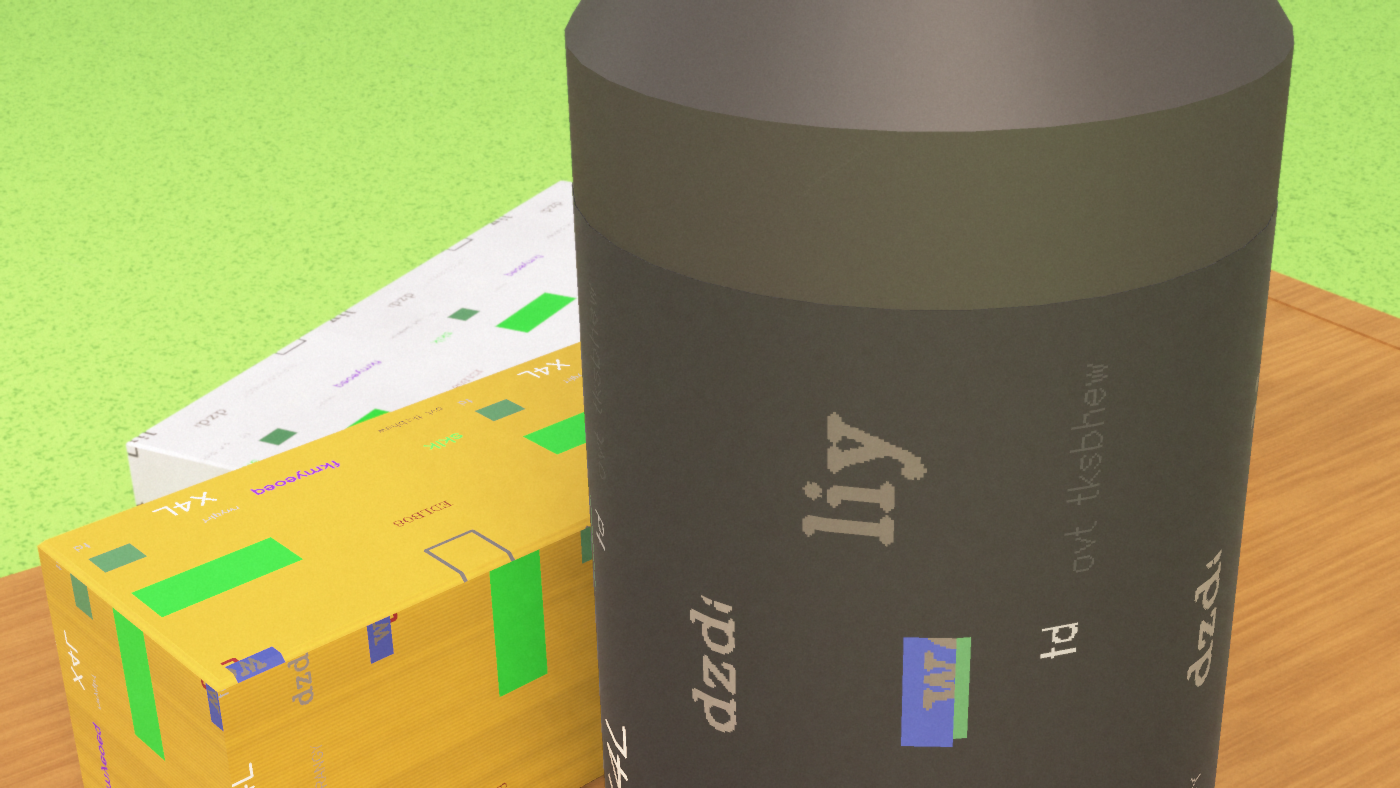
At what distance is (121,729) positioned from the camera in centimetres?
23.3

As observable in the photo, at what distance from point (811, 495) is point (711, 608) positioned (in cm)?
1.7

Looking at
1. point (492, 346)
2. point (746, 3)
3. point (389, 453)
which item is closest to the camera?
point (746, 3)

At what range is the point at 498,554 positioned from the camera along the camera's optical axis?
22.9 cm

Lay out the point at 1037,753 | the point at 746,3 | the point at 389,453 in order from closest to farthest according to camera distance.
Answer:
1. the point at 746,3
2. the point at 1037,753
3. the point at 389,453

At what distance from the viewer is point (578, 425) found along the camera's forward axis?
0.26 metres

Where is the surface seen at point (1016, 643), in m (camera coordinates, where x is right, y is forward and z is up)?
(0.028, 0.173, -0.022)

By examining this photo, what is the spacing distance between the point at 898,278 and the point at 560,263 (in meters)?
0.65

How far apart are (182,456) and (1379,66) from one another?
838 mm

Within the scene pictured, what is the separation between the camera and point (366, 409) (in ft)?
2.23

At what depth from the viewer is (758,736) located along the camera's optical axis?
182mm

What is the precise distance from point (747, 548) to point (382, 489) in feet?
0.27

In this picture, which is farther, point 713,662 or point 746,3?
point 713,662

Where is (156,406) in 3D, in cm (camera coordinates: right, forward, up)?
(-22.4, 81.3, -0.5)

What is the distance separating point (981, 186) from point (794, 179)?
1.5 centimetres

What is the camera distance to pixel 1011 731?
0.18 meters

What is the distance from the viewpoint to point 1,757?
26.0 centimetres

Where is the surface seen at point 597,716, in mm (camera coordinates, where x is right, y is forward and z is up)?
(-13, 248, -41)

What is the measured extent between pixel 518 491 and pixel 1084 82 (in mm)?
109

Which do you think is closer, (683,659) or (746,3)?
(746,3)

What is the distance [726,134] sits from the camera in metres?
0.16

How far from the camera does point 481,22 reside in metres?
1.35
